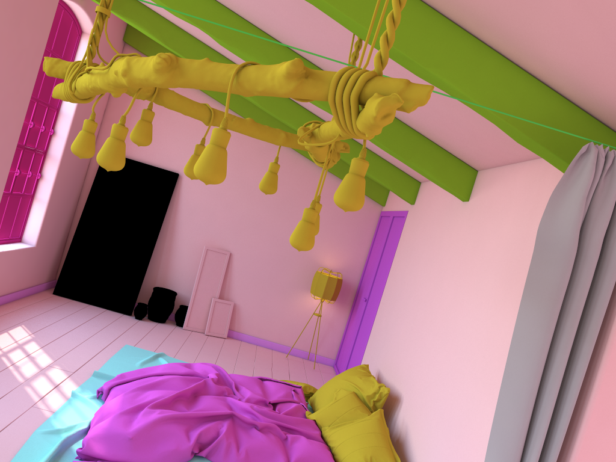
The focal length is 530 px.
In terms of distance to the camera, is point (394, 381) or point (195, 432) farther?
point (394, 381)

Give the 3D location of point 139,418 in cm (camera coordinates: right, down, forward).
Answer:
(-122, 132, 388)

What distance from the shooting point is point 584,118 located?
2678mm

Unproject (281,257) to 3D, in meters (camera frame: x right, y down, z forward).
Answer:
(-0.41, 0.32, 8.32)

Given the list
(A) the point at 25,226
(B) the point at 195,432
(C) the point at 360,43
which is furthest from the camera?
(A) the point at 25,226

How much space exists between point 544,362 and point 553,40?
1.43 m

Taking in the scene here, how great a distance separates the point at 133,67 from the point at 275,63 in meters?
2.90

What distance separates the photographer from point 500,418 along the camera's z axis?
2534 millimetres

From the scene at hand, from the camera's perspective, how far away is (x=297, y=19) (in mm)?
3815

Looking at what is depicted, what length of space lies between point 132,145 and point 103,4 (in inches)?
232

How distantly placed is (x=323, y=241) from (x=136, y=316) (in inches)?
118

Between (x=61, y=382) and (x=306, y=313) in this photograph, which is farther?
(x=306, y=313)

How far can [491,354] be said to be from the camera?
3458 mm

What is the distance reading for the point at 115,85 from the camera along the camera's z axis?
2013 mm

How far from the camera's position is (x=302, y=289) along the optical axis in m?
8.37

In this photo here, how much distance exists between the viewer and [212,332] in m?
8.06

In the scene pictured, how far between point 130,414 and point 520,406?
2832 mm

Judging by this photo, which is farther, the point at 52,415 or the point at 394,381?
the point at 394,381

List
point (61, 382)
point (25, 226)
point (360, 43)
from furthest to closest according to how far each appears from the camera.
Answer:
point (25, 226)
point (61, 382)
point (360, 43)

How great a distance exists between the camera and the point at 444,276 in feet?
15.5

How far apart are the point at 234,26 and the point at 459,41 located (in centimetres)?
247

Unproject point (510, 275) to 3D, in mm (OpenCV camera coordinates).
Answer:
(1337, 251, 3523)

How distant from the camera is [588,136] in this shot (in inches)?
106
